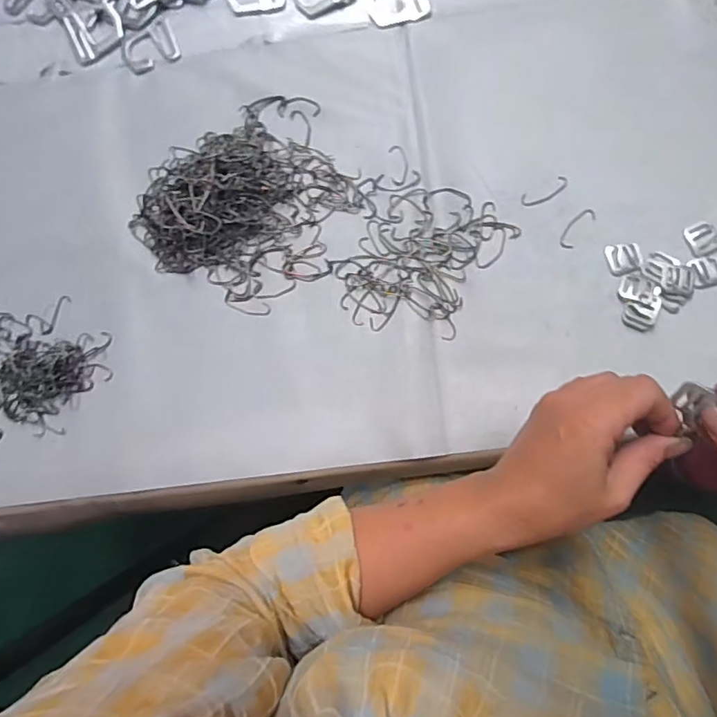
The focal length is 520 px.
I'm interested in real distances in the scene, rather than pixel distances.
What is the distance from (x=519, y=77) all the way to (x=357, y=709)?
0.45 meters

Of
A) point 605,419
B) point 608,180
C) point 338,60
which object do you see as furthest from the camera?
point 338,60

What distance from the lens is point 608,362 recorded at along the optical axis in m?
0.39

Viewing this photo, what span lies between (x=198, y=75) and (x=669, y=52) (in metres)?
0.41

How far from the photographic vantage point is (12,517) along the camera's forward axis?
1.574ft

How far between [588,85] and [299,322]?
309 millimetres

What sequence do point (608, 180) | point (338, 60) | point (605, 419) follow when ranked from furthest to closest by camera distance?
point (338, 60)
point (608, 180)
point (605, 419)

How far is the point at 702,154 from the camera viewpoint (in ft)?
1.28

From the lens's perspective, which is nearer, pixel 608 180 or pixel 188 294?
pixel 608 180

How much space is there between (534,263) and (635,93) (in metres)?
0.16

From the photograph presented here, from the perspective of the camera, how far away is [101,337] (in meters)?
0.47

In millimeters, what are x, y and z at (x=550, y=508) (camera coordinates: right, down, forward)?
(106, 82, 285)

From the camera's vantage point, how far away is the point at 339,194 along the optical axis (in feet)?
1.45

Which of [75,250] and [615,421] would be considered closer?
[615,421]

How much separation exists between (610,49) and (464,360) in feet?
0.94

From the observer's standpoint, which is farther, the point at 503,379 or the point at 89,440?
the point at 89,440

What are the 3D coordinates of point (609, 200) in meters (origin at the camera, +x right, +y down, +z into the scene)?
(0.202, -0.127, 0.401)

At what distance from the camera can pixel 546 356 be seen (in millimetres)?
400

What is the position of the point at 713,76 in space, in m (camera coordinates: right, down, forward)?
(0.288, -0.229, 0.393)

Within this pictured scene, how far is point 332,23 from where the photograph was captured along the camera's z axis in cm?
45.9

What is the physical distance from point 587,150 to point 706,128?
0.10 meters

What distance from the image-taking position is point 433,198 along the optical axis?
0.43 meters

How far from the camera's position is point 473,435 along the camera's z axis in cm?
40.1
